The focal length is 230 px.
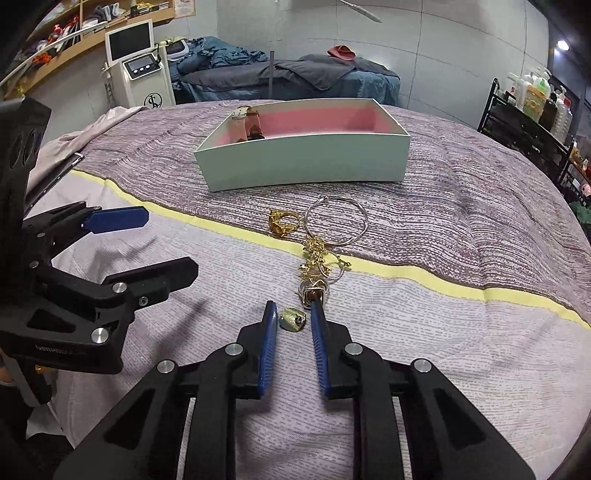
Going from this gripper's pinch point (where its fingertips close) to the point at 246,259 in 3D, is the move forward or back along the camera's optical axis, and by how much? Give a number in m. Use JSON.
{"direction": "forward", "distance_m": 0.025}

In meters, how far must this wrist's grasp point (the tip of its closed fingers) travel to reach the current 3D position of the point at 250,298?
0.029

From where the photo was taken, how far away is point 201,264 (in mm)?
154

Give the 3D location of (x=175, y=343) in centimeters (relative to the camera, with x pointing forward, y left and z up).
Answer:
(11.1, 7.0, -5.6)

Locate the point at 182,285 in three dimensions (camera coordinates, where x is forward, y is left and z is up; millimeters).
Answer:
(110, 60, -20)

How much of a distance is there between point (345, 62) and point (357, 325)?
961mm

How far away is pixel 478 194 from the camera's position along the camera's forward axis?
179mm

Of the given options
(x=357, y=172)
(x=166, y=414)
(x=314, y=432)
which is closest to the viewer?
(x=166, y=414)

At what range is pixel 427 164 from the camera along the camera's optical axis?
213mm

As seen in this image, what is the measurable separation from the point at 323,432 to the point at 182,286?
0.331 ft

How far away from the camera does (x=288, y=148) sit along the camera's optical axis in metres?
0.179

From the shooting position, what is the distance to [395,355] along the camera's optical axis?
96mm

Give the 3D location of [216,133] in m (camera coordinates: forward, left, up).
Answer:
(0.222, 0.089, 0.130)

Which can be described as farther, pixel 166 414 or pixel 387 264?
pixel 387 264

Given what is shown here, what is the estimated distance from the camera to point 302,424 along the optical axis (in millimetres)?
78

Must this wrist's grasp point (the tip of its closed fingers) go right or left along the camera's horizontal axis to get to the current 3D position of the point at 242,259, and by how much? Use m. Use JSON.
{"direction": "left", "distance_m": 0.038}

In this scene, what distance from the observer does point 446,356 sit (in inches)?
3.52

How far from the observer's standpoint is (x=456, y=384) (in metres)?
0.077

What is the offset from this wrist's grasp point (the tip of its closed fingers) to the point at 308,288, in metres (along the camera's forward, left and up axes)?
(0.001, -0.007, 0.014)

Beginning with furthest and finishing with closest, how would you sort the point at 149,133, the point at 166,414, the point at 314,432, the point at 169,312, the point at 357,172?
the point at 149,133
the point at 357,172
the point at 169,312
the point at 314,432
the point at 166,414

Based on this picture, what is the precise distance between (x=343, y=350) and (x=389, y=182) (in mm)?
176

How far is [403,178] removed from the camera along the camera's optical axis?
0.625 ft

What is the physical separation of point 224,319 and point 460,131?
1.528 ft

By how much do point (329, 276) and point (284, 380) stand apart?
68 millimetres

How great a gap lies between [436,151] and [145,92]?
155.8cm

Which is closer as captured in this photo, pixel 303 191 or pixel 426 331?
pixel 426 331
